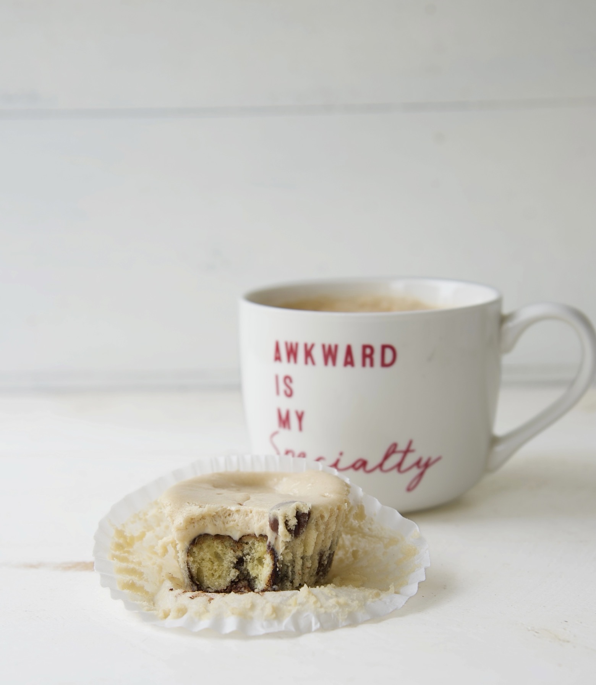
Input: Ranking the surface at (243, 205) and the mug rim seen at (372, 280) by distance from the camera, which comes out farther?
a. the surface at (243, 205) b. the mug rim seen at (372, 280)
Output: a
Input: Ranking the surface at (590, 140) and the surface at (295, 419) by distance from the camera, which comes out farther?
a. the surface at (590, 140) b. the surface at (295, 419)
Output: a
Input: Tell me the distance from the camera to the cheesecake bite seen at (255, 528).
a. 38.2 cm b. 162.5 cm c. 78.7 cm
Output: a
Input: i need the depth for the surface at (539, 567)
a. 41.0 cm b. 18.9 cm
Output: a
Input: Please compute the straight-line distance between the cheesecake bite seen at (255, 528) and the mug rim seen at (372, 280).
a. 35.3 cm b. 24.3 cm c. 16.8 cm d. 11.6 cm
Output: c
